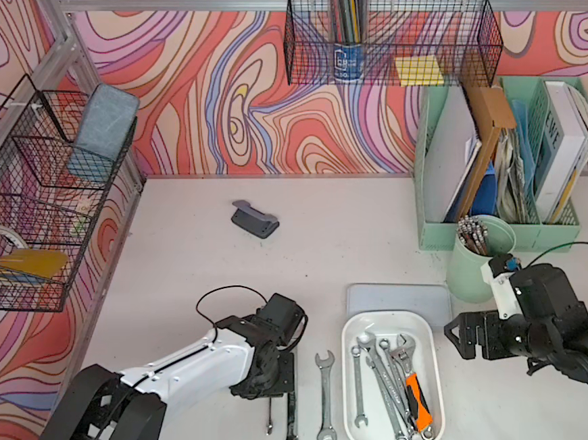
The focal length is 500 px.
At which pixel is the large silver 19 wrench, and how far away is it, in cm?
(368, 342), 93.5 cm
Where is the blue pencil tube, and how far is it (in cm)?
(349, 10), 77.0 cm
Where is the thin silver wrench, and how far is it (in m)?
(355, 349), 0.930 m
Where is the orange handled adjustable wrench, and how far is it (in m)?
(424, 428), 0.820 m
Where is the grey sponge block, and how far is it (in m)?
(110, 114), 0.823 m
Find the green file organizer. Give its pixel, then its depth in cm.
(521, 151), 95.3 cm
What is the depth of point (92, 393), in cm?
45.5
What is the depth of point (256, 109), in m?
1.117
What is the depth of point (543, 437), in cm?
86.4
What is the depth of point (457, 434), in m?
0.848
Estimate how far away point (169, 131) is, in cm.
115.8
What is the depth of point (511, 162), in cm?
95.5
